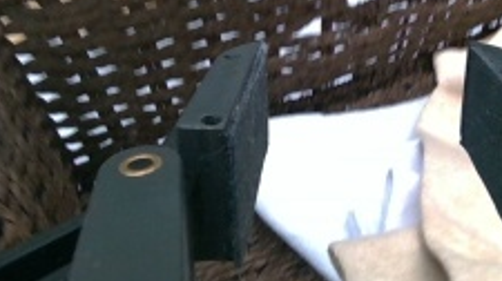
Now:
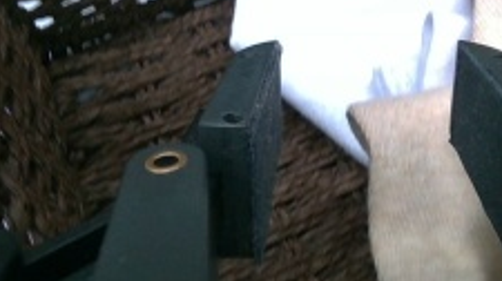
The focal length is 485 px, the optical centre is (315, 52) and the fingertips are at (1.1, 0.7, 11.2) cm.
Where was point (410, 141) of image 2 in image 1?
[374, 272]
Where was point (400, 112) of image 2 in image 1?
[367, 249]
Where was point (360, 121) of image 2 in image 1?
[338, 256]
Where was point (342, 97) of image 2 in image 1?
[322, 232]
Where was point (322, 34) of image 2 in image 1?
[307, 179]
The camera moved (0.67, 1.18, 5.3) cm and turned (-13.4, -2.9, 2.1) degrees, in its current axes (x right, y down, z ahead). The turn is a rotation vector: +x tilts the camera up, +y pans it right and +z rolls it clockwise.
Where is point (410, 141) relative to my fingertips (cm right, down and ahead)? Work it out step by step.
Match in image 1: (374, 272)
Lens distortion: small
Corrected for the turn = (374, 272) rotated by (13.4, 2.9, -2.1) degrees = (400, 145)
Parallax in x = 400 − 410 = -10 px
Pixels from centre = 400 − 315 = 85 px
Depth = (focal length × move right − pixels from centre × move ahead) ÷ parallax = (485 × 0.67 − 85 × 5.3) ÷ (-10) = (324.95 − 450.5) ÷ (-10) = -125.55 ÷ (-10) = 12.6 cm
Right of the camera = (x − centre x) × depth ÷ focal length = (410 − 315) × 12.6 ÷ 485 = 2.5 cm
Down from the camera = (y − centre y) × depth ÷ focal length = (141 − 52) × 12.6 ÷ 485 = 2.3 cm
From the fingertips = (right, down, depth) − fingertips = (2.5, 2.3, 12.6) − (1.1, 0.7, 11.2) = (1.4, 1.6, 1.4) cm
Between the fingers? no
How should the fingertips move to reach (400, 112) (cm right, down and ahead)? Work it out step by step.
Match in image 1: (367, 249)
Lens distortion: small, but there's too little parallax to triangulate reliably
Estimated depth ≈ 12.0 cm
Right of the camera = (x − centre x) × depth ÷ focal length = (400 − 315) × 12.0 ÷ 485 = 2.1 cm
Down from the camera = (y − centre y) × depth ÷ focal length = (112 − 52) × 12.0 ÷ 485 = 1.5 cm
From the fingertips = (right, down, depth) − fingertips = (2.1, 1.5, 12.0) − (1.1, 0.7, 11.2) = (1.0, 0.8, 0.8) cm
Between the fingers? maybe
